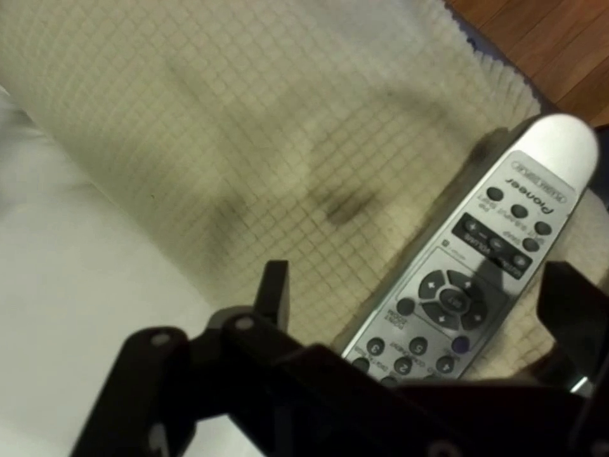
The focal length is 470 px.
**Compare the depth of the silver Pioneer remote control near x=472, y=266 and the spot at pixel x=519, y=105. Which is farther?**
the spot at pixel x=519, y=105

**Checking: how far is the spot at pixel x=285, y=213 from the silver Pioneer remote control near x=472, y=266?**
8.4 cm

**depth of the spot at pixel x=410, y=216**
20.2 cm

